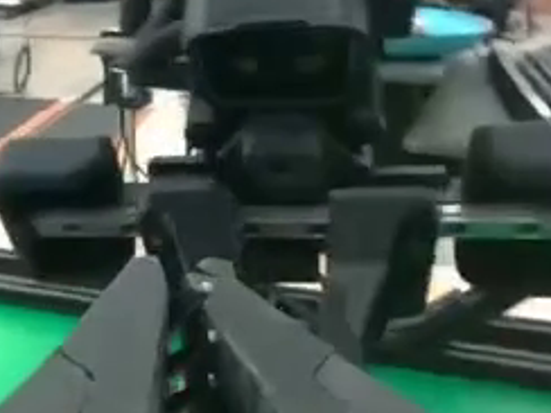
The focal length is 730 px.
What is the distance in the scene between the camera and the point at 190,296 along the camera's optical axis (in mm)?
93

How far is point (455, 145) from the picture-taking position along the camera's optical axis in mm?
890

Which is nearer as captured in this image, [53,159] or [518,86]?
[53,159]

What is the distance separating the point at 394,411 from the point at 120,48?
0.959 meters

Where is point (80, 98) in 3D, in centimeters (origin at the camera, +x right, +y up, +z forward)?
(-109.3, 60.8, 397.6)

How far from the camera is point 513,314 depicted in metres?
0.645

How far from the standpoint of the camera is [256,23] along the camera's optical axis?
0.688 feet

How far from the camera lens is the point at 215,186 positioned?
22.6 cm

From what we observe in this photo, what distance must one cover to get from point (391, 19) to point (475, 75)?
980mm

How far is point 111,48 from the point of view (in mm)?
975

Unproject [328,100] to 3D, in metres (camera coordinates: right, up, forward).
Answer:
(0.015, 0.032, 0.230)

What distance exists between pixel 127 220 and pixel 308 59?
3.02 inches

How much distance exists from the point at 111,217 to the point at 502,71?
94.1cm

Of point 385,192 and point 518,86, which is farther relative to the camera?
point 518,86

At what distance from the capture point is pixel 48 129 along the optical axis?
3467 millimetres

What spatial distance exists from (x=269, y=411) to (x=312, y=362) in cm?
1.0

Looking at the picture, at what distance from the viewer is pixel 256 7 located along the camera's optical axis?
212mm

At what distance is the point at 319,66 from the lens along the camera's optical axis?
0.222 meters

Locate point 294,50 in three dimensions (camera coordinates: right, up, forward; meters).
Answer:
(0.005, 0.045, 0.217)

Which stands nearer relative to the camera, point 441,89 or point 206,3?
point 206,3

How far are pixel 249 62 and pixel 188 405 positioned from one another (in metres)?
0.144
